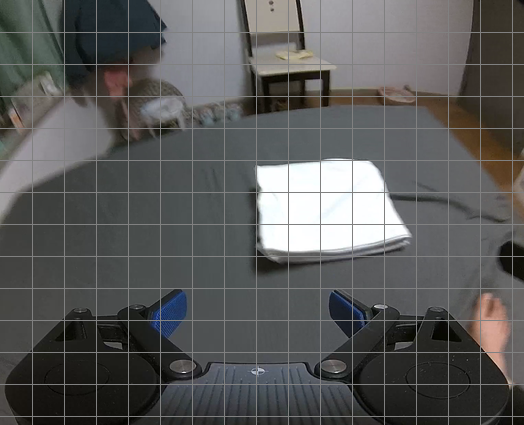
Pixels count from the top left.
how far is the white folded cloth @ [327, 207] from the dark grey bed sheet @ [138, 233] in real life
Measured in 3D, the distance from the dark grey bed sheet @ [138, 233] to the white folded cloth @ [327, 207] is 408 mm.
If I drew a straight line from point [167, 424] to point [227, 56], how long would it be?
distance from point [167, 424] to point [227, 56] is roughly 1966 mm
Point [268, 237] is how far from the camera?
Looking through the camera, point [268, 237] is about 472 mm away.
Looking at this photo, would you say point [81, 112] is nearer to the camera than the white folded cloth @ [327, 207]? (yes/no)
no
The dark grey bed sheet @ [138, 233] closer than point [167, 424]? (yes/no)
no
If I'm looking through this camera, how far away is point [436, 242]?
Point [436, 242] has a depth from the camera of 466 mm.
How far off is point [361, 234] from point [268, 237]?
The estimated distance from point [361, 234] to point [268, 237] is 176 mm.
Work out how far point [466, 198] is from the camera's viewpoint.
Judging by eye, point [466, 198] is 537 mm from the camera.
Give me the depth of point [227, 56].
From the viewpoint of this photo, point [227, 56] is 1607 mm away.
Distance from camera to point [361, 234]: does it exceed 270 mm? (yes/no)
yes
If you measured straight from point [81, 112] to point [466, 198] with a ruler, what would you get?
Point [466, 198] lies at a distance from point [81, 112] of about 1722 mm.
